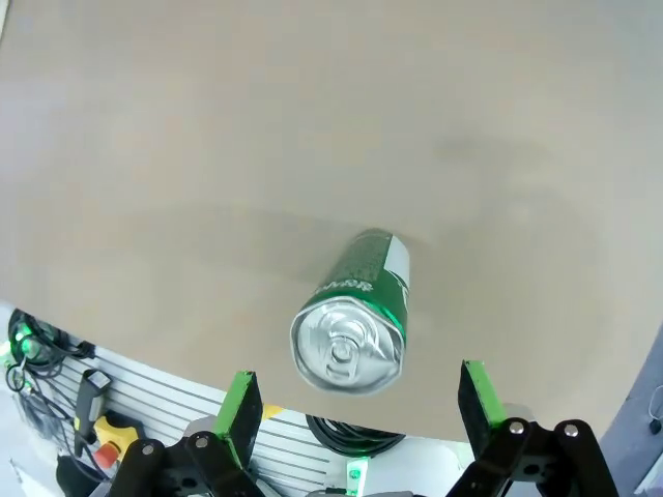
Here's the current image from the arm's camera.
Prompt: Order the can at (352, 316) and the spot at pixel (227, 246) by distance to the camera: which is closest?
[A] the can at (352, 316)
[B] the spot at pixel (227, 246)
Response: A

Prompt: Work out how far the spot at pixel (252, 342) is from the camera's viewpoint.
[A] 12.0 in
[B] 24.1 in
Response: A

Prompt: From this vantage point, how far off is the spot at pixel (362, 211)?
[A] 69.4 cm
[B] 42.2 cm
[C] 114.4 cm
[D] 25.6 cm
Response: D

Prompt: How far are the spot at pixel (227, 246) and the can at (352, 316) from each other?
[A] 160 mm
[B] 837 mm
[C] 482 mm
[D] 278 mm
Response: A

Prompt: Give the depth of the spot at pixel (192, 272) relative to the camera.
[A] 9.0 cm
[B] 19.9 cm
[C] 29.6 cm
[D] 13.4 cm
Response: C

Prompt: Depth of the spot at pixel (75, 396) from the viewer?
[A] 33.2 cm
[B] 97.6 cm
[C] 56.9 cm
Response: C

